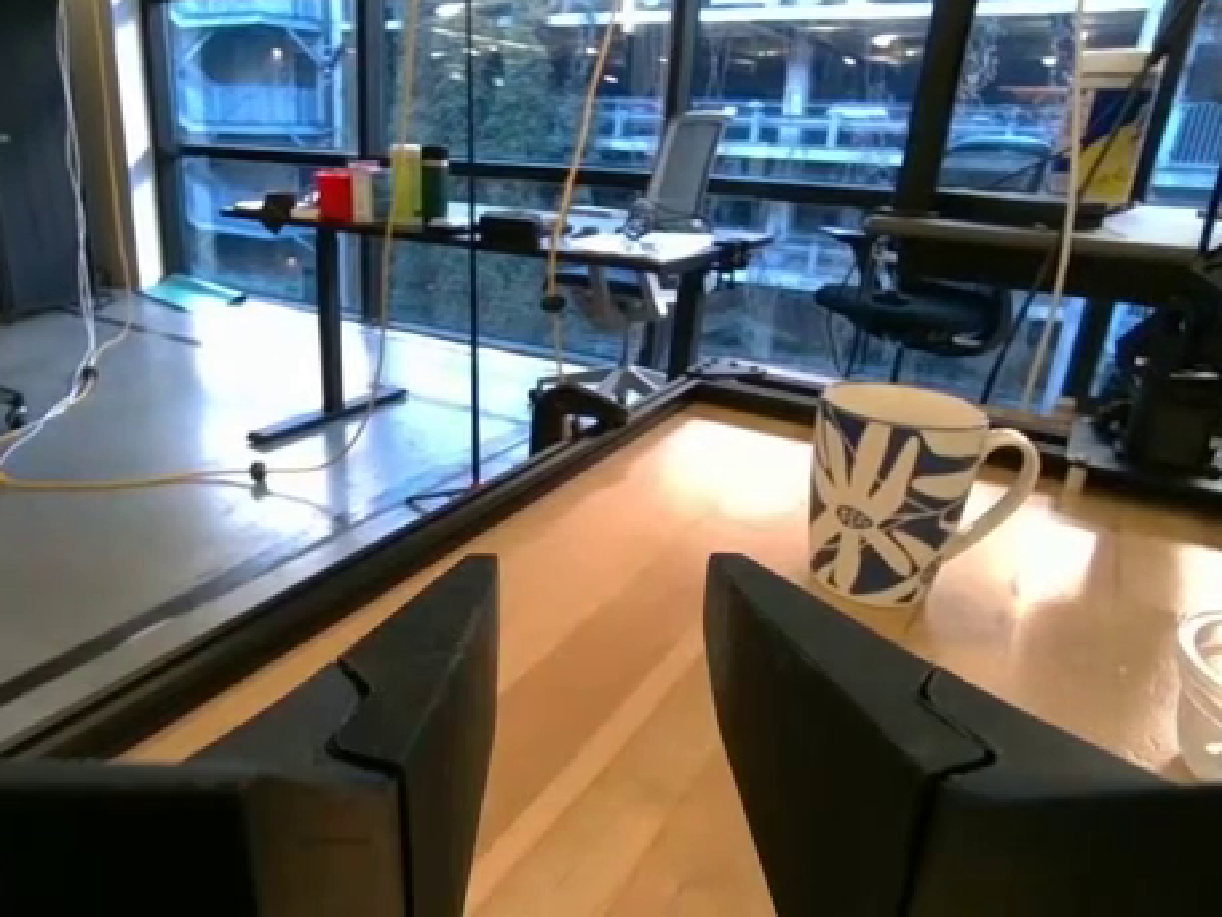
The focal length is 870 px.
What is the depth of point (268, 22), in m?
3.98
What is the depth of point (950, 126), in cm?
101.5
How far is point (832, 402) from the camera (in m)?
0.46
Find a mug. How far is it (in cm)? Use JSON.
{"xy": [905, 439], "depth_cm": 43.6}
